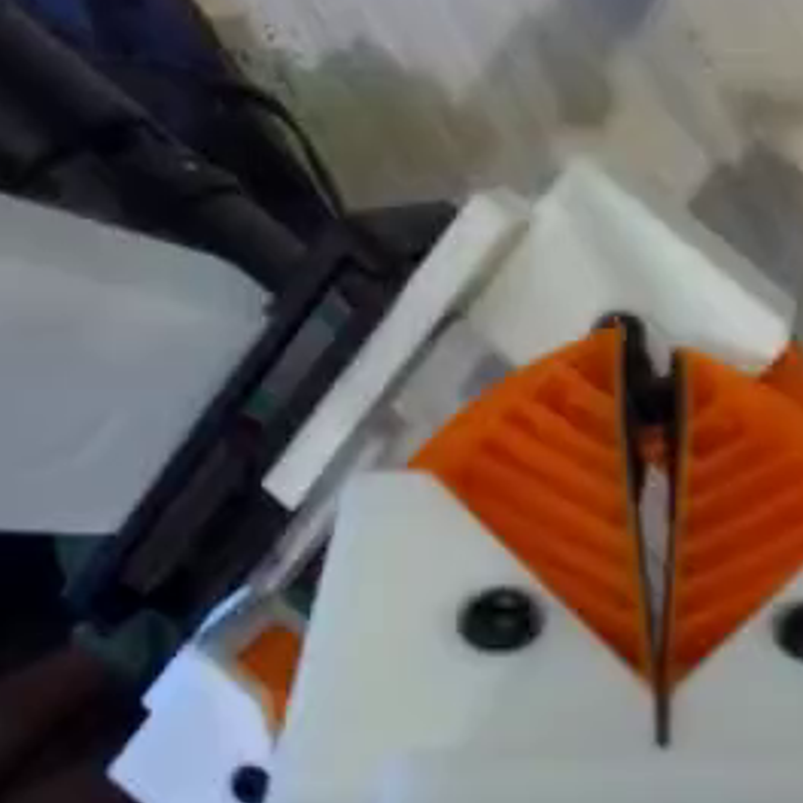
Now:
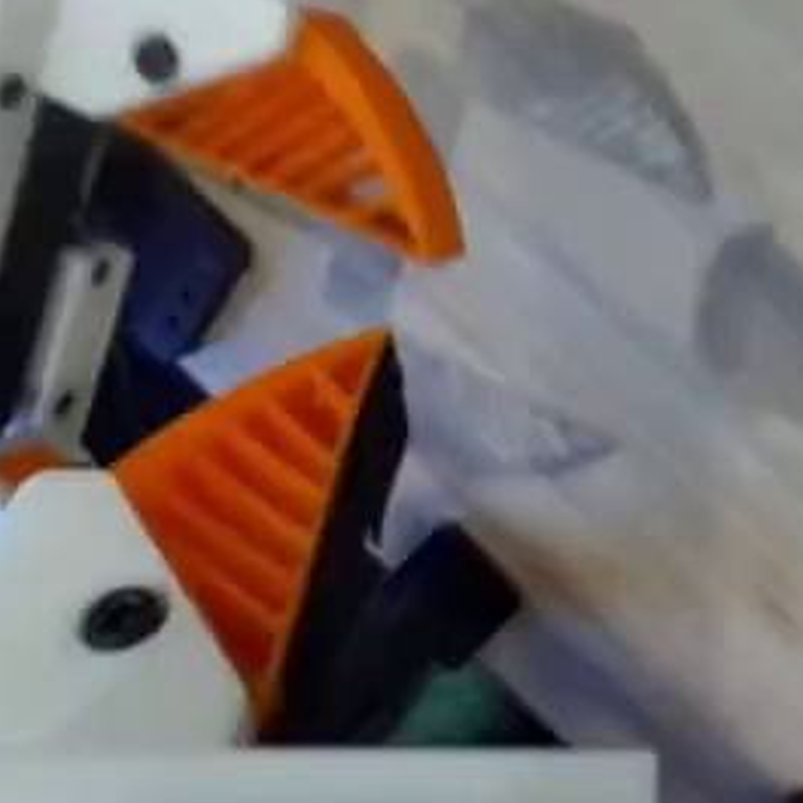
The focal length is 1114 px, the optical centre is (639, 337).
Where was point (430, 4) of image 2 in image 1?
[674, 134]
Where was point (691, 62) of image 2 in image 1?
out of view
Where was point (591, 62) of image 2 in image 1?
out of view
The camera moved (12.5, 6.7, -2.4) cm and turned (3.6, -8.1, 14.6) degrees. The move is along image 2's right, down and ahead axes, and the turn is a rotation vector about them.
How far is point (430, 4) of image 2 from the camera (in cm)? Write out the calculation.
Same point in image 1: (674, 134)
Lens distortion: small
Corrected for the turn = (674, 134) rotated by (-3.6, 8.1, -14.6) degrees = (787, 181)
Parallax in x = 787 − 430 = 357 px
Pixels from centre = 787 − 639 = 148 px
Depth = (focal length × move right − pixels from centre × move ahead) ÷ parallax = (1114 × 12.5 − 148 × (-2.4)) ÷ 357 = (13925 − (-355.2)) ÷ 357 = 14280.2 ÷ 357 = 40.0 cm
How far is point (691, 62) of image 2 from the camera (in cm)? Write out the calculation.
Same point in image 1: out of view, so can't triangulate
Estimated depth ≈ 37.2 cm
